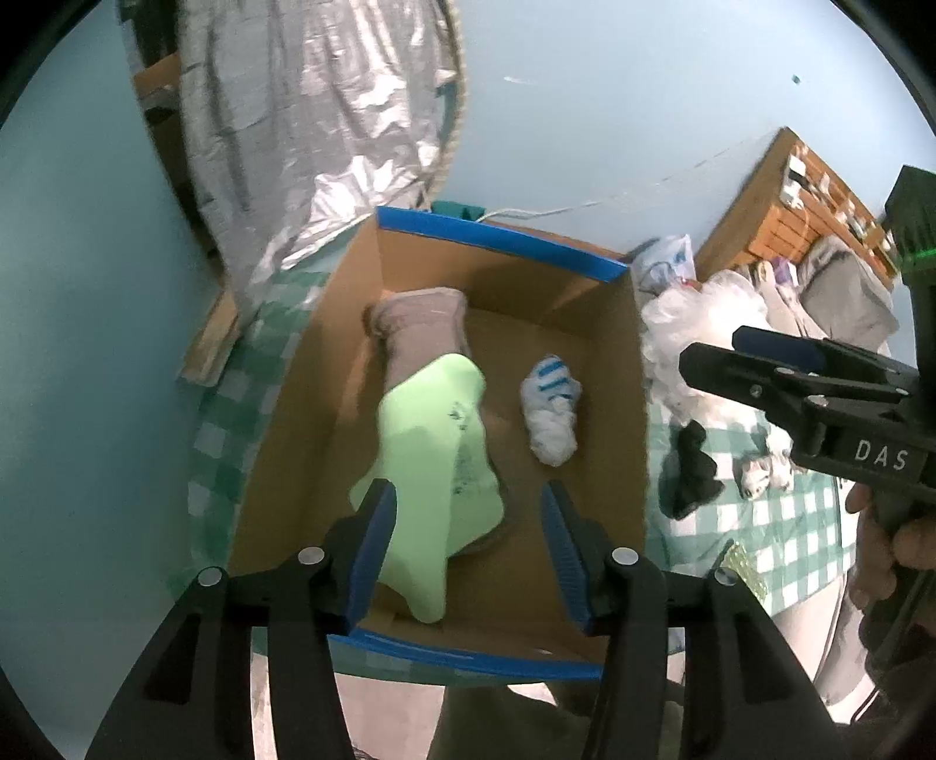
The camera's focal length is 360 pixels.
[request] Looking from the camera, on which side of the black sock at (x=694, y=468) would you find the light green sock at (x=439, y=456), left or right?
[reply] left
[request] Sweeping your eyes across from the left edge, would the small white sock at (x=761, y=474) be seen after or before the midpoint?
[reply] after
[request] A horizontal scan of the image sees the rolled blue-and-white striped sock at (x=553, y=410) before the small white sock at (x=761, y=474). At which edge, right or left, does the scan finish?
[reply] right
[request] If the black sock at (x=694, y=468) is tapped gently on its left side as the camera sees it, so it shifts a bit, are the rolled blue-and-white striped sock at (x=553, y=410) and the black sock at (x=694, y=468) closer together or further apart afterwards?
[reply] further apart
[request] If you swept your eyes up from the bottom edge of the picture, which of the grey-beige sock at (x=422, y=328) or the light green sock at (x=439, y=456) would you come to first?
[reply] the light green sock
